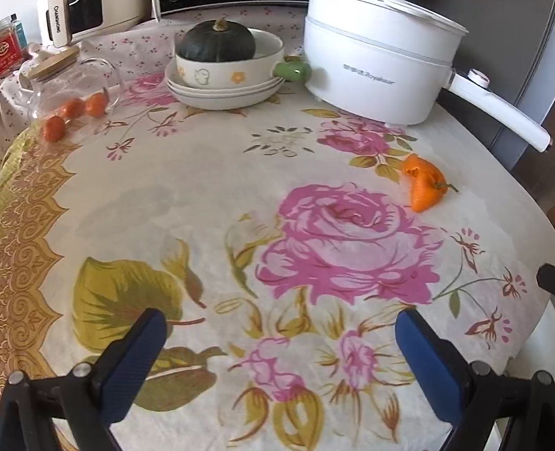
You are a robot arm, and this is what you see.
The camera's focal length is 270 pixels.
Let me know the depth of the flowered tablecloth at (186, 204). Its depth is about 242mm.
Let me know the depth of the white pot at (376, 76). Its depth is about 274mm.
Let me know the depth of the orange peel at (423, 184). Its depth is about 238mm.
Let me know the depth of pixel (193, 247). Its depth is about 217mm.
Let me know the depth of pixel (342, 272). Its depth is about 210mm.
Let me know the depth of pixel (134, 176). Its depth is about 260mm.
